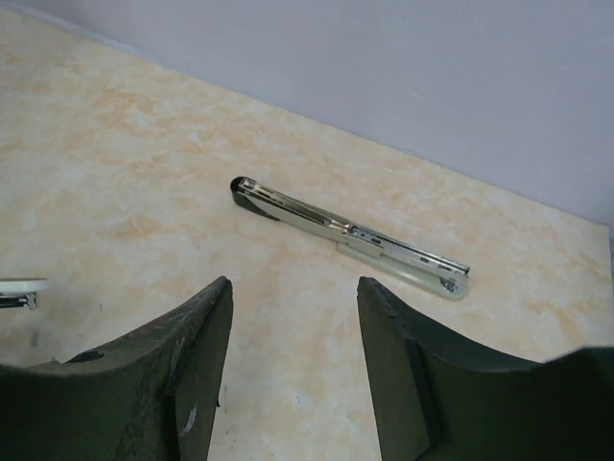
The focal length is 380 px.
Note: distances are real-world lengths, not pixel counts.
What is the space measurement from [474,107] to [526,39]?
0.286 ft

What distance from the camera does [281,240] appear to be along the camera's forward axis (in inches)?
16.78

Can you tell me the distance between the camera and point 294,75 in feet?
1.602

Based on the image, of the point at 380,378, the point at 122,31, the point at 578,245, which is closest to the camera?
the point at 380,378

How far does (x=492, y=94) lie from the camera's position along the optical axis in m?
0.414

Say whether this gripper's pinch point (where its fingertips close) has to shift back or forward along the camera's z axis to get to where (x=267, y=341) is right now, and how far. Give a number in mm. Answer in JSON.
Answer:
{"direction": "forward", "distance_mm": 219}

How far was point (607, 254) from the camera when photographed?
18.64 inches

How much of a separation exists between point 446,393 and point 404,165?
18.55 inches

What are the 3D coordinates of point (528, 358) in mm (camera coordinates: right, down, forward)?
(233, 131, 392)

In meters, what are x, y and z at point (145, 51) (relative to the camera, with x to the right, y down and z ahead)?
(-0.239, -0.269, 0.551)

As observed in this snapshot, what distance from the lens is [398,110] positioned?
1.562 feet

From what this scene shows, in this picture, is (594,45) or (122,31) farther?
(122,31)

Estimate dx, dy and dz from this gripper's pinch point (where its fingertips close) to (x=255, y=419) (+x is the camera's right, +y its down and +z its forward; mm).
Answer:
(-42, 145, 184)

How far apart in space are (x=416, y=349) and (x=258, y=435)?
0.297 meters

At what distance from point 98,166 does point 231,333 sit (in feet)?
0.862

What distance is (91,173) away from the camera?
441mm

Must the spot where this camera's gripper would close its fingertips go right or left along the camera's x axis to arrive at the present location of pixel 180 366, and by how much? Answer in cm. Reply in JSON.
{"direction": "left", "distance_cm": 2.4}

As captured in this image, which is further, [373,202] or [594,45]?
[373,202]

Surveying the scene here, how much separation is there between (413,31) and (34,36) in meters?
0.544

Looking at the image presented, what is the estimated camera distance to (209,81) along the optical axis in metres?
0.544

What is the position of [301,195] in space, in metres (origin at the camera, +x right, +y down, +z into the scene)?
(-0.006, -0.047, 0.461)

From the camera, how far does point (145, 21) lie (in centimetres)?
50.6

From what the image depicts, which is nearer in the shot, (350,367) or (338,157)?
(350,367)

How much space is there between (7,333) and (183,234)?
0.599ft

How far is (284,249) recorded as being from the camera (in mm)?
422

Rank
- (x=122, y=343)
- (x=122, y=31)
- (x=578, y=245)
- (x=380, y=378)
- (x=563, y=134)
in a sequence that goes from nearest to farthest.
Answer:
(x=122, y=343)
(x=380, y=378)
(x=563, y=134)
(x=578, y=245)
(x=122, y=31)

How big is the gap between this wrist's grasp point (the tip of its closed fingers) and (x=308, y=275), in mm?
261
